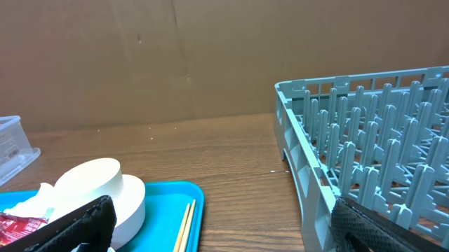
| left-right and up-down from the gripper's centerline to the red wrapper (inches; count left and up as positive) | (11.3, -7.5) |
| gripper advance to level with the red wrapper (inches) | 6.0 |
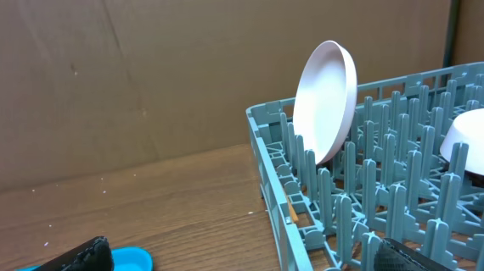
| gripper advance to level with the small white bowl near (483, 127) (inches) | 8.9 |
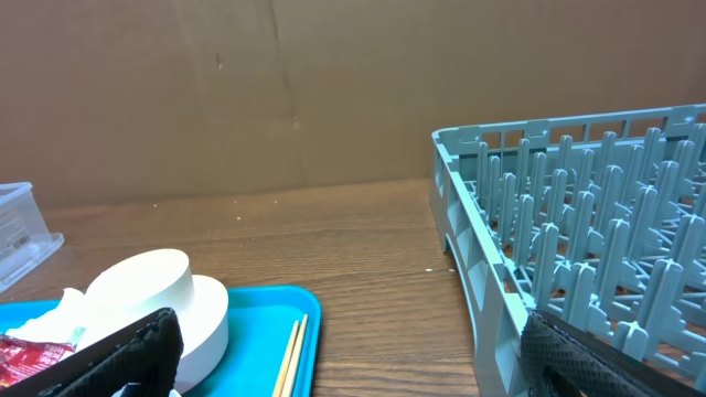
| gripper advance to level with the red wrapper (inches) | 6.0 |
